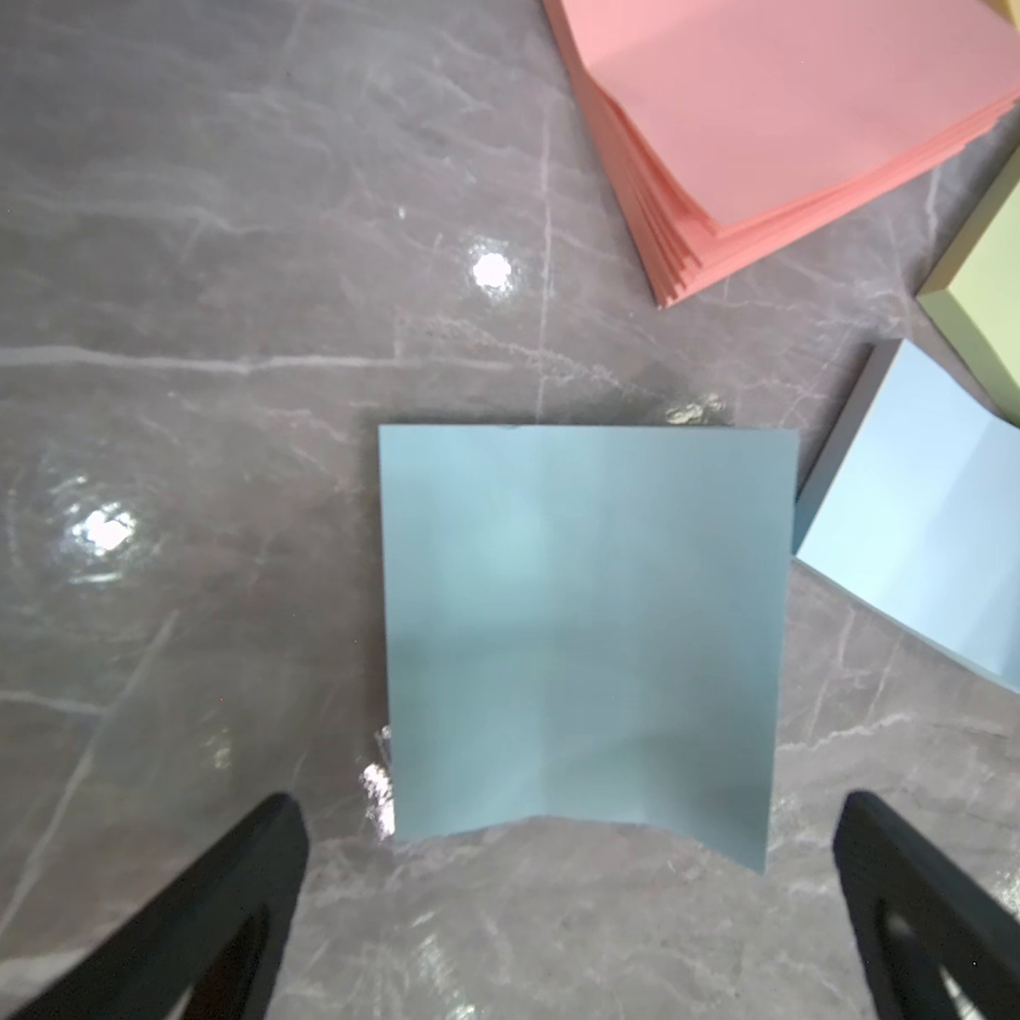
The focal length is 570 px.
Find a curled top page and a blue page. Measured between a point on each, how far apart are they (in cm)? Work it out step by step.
Curled top page: pixel (771, 100), depth ≈ 10.2 cm
Blue page: pixel (589, 554), depth ≈ 11.3 cm
Difference in the image plane ≈ 8.4 cm
Depth difference = 11.3 − 10.2 = 1.1 cm
Distance = √(difference in the image plane² + depth difference²) = √(8.4² + 1.1²) = 8.5 cm
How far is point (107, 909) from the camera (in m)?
0.11
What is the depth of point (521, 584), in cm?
11.3
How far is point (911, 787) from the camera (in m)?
0.16
